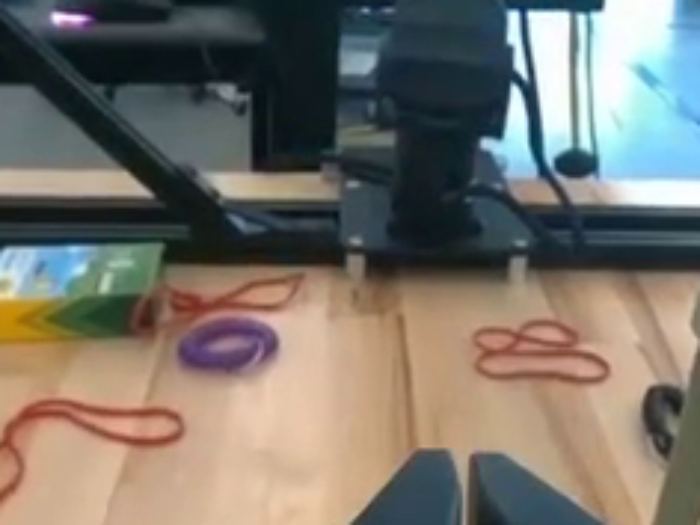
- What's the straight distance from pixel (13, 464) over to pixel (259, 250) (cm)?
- Estimated: 24.5 centimeters.
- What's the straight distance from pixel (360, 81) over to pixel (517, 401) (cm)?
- Estimated: 65.2 centimeters.
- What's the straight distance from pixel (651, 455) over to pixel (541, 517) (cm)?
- Estimated: 39.7 centimeters.
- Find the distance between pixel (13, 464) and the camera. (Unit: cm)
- Somewhere near 43.9 centimeters.
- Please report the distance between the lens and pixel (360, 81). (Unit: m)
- Depth: 1.084 meters.
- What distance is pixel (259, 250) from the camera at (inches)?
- 25.3 inches from the camera.
